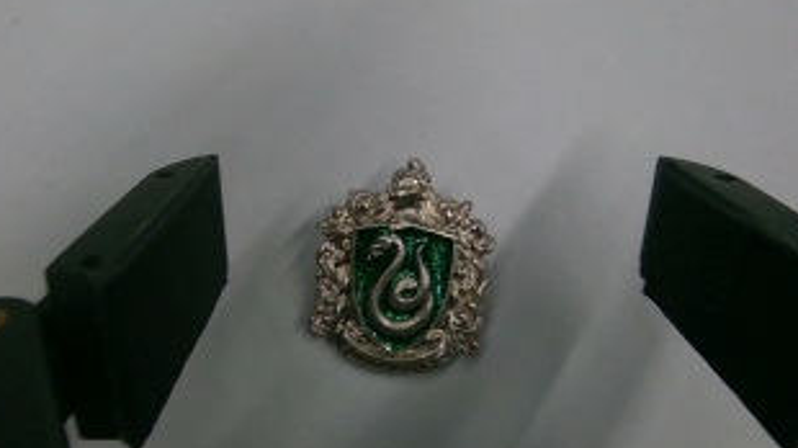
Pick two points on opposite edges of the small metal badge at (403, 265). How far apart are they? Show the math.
Real size ≈ 3.4 cm
Edges: (316, 256), (483, 274)
Apparent size = sqrt((483 - 316)^2 + (274 - 256)^2) = 168 px
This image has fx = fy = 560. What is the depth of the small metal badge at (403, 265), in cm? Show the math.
Distance from the camera = focal length * real size / apparent size = 560 * 3.4 / 168 = 11.3 cm
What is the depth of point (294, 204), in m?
0.125
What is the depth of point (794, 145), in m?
0.138
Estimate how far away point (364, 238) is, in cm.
11.1
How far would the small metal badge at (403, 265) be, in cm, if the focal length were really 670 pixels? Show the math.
Distance from the camera = focal length * real size / apparent size = 670 * 3.4 / 168 = 13.6 cm
